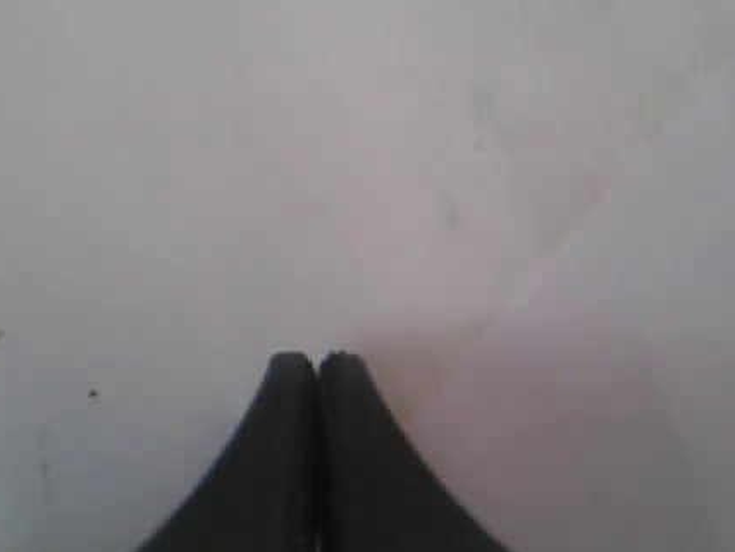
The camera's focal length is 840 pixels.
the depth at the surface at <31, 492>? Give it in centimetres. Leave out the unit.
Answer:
11.2
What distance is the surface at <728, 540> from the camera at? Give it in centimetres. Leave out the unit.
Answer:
16.4
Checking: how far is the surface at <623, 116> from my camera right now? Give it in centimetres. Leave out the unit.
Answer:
19.2
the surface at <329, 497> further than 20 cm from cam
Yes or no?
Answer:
no
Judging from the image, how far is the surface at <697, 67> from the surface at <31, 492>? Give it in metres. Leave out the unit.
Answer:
0.177
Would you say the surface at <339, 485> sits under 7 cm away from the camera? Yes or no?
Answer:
no
